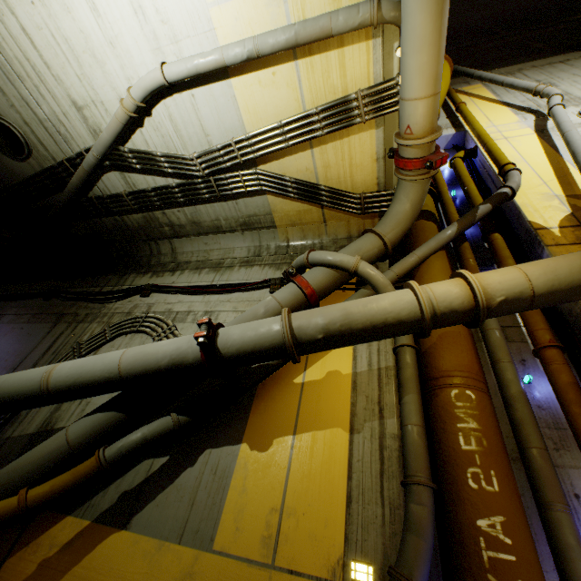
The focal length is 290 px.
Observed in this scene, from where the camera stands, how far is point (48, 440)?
11.3 feet

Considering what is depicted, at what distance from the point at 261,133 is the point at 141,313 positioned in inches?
164

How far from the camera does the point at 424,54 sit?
3414 mm

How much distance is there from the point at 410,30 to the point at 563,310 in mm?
4304

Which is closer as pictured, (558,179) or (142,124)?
(142,124)

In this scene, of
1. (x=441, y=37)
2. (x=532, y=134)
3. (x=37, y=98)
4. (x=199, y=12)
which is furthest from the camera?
(x=532, y=134)

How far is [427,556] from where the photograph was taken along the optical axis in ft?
7.81

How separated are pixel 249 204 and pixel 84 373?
4.07 metres

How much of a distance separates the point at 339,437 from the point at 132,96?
5844mm

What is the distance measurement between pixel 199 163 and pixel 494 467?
19.7 ft

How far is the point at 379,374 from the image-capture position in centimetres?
383

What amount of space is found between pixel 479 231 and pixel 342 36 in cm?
440

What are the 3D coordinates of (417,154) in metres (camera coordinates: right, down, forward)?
(1.83, -1.96, 4.20)

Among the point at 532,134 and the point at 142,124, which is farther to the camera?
the point at 532,134

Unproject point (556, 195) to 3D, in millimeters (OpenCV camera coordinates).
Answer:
(5055, -1800, 5512)

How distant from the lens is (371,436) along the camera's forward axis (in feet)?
10.9

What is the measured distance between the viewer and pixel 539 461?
2854 millimetres

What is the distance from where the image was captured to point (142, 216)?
673 centimetres

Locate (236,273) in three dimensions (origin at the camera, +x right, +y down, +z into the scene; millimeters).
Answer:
(-1144, -356, 6152)

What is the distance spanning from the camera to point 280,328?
3.20 m

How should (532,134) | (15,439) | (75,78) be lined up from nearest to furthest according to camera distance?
(15,439) < (75,78) < (532,134)

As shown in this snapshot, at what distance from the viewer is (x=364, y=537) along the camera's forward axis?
273 cm
